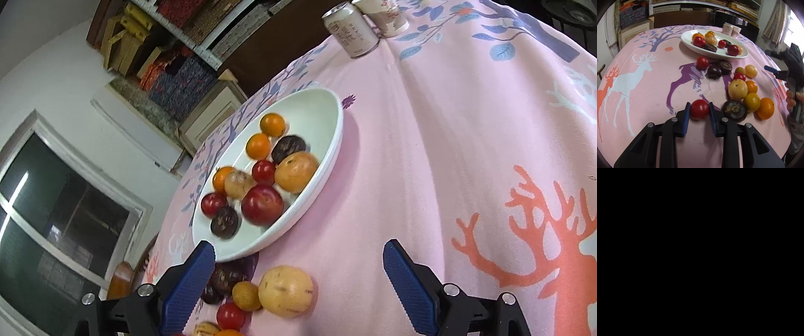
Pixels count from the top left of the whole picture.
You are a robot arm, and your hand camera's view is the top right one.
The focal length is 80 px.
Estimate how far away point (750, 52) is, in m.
0.32
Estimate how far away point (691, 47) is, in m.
0.19
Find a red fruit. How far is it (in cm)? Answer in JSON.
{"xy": [700, 109], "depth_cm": 10.2}
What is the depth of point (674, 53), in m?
0.22
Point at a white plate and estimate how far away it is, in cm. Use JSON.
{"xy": [687, 38], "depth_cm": 26.3}
